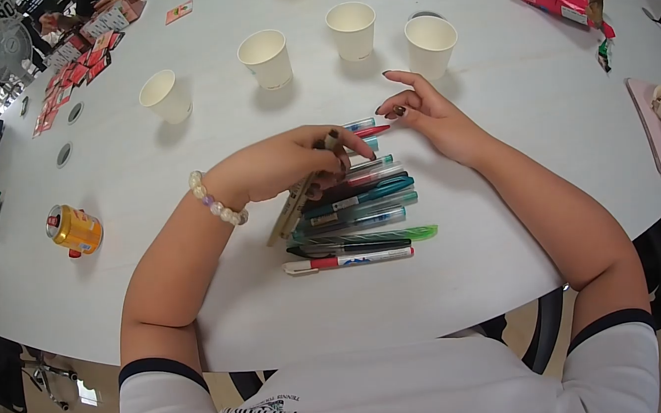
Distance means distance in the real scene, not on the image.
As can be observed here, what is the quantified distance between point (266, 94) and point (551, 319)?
0.60m

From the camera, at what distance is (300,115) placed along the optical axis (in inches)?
15.85

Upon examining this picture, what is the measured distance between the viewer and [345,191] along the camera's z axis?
1.146 ft

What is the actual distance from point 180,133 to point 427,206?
14.72 inches

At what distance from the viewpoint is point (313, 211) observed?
34.7 cm

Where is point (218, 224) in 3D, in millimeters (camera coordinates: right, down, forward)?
(-106, 19, 278)

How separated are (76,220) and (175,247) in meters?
0.23

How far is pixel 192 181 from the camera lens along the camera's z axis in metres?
0.25

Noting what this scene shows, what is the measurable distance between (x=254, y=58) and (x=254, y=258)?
0.865ft

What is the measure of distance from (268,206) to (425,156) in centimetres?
20.2

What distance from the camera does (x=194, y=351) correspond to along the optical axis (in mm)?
296

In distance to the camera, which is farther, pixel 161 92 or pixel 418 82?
pixel 161 92

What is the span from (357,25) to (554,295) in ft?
1.73

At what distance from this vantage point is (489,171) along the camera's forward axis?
30.0 centimetres

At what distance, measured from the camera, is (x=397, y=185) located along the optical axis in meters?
0.34

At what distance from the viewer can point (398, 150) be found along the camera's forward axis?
0.36 meters

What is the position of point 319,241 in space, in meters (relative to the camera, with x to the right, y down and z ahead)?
(-0.012, 0.040, 0.341)

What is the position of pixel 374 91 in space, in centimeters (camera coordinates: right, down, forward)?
(6.3, -15.8, 40.2)

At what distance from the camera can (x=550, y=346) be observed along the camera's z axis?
394 mm
